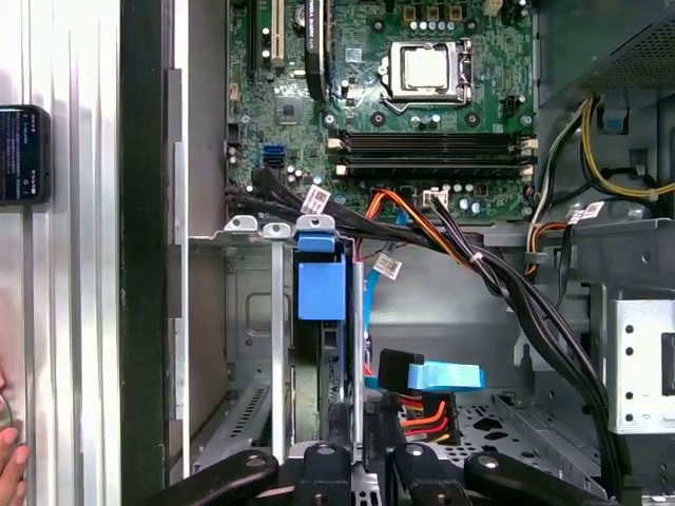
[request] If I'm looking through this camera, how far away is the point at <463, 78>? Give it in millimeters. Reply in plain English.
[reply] The camera is separated from the point at <463, 78> by 328 millimeters.
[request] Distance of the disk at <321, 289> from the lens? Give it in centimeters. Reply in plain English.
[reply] The estimated depth of the disk at <321, 289> from the camera is 19.0 centimeters.
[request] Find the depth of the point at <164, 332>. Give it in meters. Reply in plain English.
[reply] Looking through the camera, the point at <164, 332> is about 0.174 meters away.
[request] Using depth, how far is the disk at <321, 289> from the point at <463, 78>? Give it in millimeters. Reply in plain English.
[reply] The estimated distance from the point at <463, 78> to the disk at <321, 289> is 234 millimeters.
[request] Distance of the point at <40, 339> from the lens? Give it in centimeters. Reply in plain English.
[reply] Looking through the camera, the point at <40, 339> is about 34.7 centimeters away.
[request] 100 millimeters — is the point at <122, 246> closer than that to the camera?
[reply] Nope
